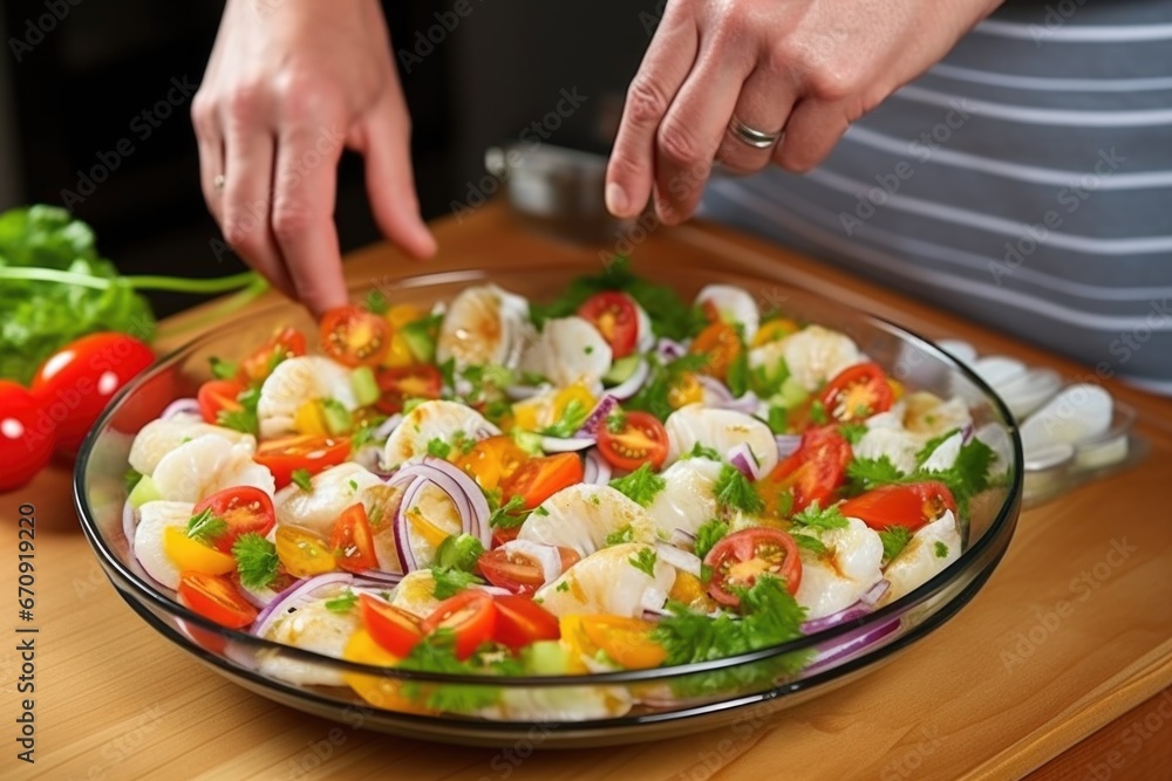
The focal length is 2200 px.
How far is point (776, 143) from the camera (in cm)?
97.8
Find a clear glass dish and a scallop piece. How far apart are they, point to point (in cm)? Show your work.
Clear glass dish: at (622, 685), depth ~ 76.9 cm
Scallop piece: at (611, 583), depth ~ 83.1 cm
Offset in the image plane ~ 3.0 cm
Depth offset = 83.1 - 76.9 = 6.2 cm
Total distance = sqrt(offset in the image plane**2 + depth offset**2) = sqrt(3.0**2 + 6.2**2) = 6.9 cm
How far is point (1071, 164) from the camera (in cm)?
116.0
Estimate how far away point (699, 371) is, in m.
1.05
